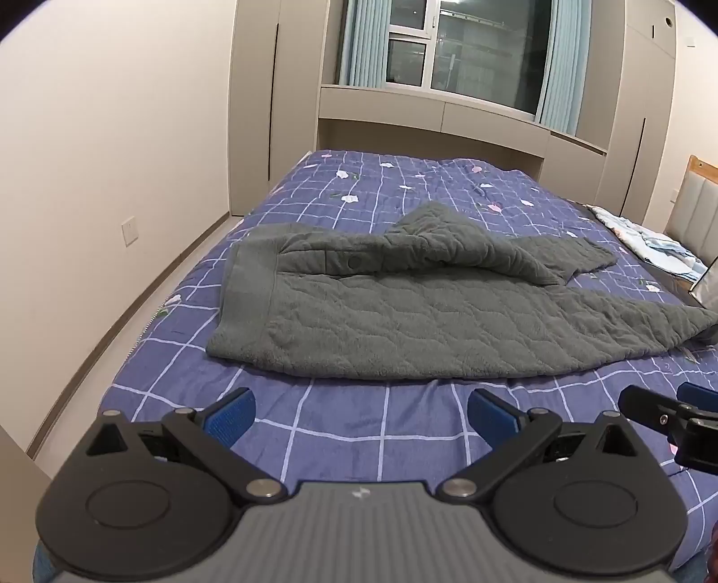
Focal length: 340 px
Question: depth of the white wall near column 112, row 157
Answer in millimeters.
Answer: 832 mm.

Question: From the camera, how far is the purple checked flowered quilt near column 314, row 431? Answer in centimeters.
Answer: 24.1 cm.

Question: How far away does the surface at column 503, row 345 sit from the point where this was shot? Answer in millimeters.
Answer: 337 mm.

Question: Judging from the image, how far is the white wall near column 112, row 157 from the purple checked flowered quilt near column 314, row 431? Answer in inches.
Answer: 47.4 in.

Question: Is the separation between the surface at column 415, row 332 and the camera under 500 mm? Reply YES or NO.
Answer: YES.

